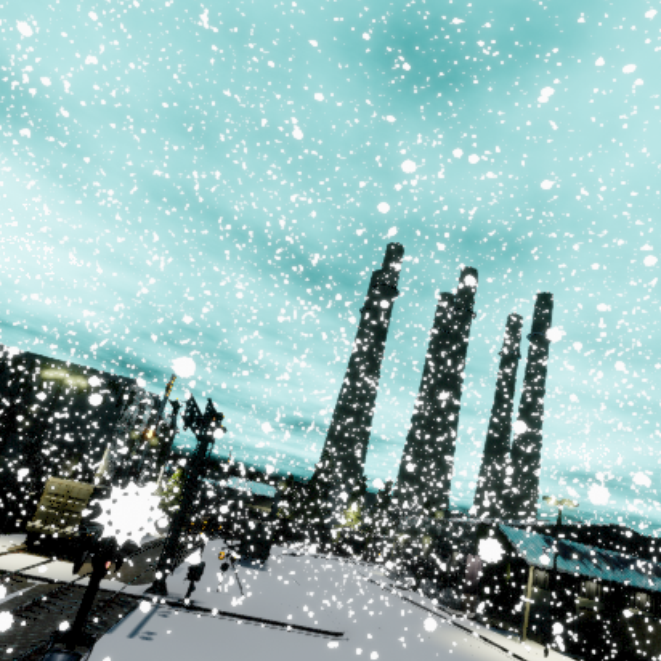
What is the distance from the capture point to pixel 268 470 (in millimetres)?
9876

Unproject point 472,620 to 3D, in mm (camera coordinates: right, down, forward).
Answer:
(12011, 24437, 40229)

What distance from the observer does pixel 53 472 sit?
5145 centimetres

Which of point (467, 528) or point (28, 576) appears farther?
point (467, 528)

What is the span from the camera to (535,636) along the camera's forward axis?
38.7 m

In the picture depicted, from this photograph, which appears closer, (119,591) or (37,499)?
(119,591)

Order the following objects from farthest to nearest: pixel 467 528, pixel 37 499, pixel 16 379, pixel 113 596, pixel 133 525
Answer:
pixel 16 379
pixel 467 528
pixel 37 499
pixel 113 596
pixel 133 525

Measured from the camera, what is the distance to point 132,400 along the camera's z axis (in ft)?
213

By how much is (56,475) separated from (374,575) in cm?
3918

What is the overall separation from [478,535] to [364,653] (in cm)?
2457

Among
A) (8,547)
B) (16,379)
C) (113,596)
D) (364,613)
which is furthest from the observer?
(16,379)

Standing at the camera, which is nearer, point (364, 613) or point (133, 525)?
point (133, 525)

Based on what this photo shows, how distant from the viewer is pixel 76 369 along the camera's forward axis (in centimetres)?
6000

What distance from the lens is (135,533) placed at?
135 centimetres

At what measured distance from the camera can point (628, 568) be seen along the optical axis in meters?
38.5

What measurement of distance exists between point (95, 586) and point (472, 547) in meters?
41.3

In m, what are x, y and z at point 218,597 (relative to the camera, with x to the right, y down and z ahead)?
(-5.91, 14.76, 27.69)

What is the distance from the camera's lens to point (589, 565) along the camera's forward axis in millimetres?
37076

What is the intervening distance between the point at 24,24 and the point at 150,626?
20983mm

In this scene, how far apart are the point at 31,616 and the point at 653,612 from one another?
1855 inches

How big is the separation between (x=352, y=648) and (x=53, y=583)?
46.0ft

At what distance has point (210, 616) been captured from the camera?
78.6 feet

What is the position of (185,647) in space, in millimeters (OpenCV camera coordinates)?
(-5143, 11604, 18385)
